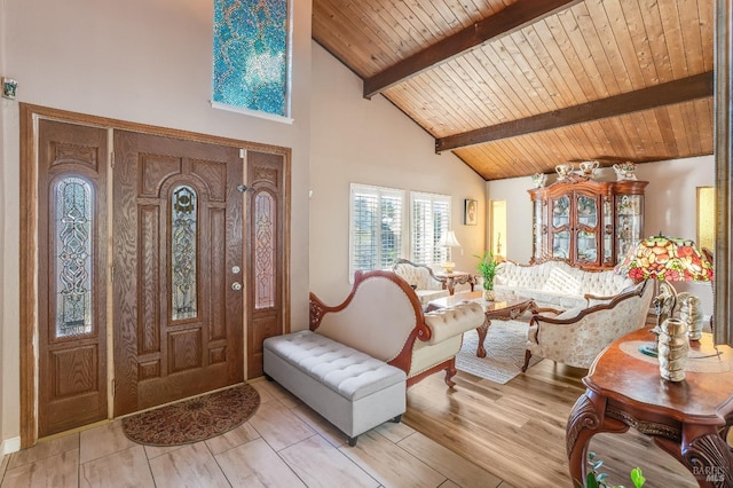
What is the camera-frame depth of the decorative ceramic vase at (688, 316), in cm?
227.8
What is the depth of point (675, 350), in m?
1.727
